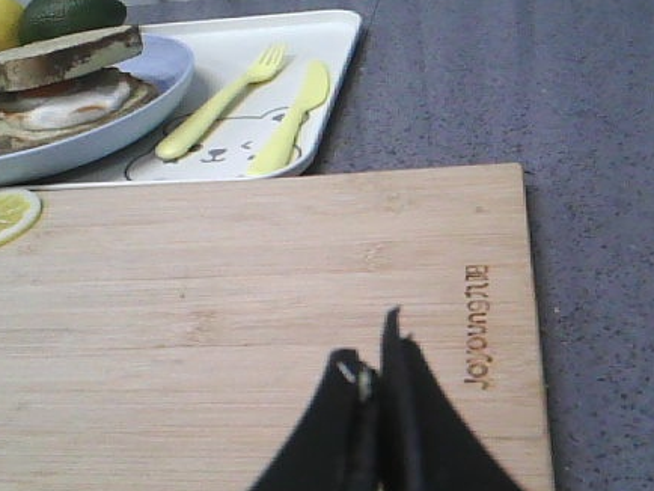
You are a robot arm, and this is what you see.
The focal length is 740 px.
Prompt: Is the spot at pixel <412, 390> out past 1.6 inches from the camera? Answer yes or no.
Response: Yes

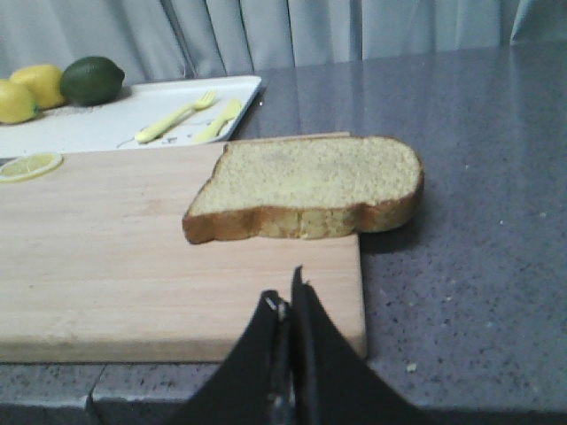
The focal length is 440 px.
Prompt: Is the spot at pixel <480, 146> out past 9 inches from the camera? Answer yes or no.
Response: Yes

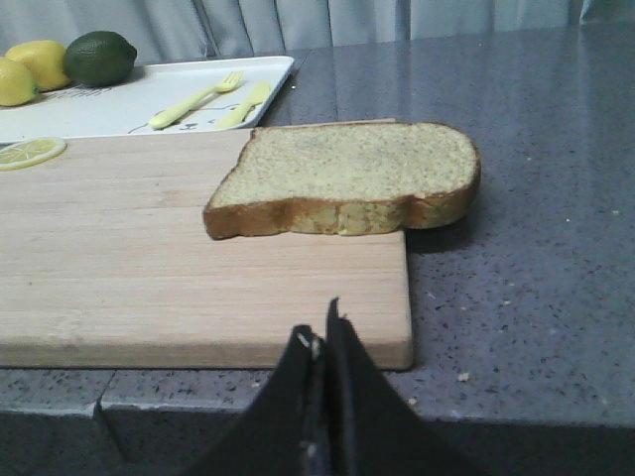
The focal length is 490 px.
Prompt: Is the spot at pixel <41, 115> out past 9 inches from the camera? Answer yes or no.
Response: Yes

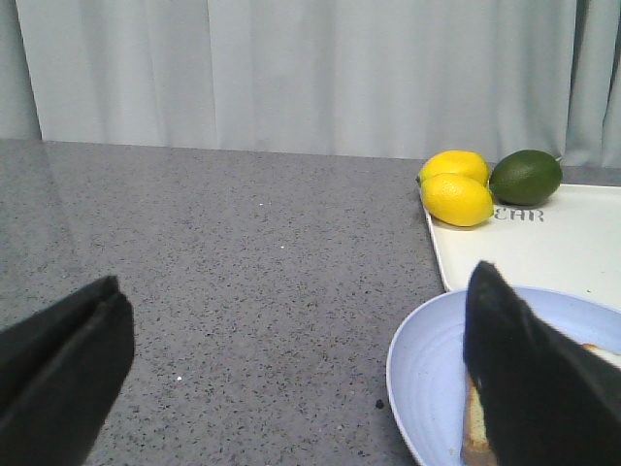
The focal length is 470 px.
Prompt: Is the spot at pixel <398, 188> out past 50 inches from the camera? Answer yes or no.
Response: No

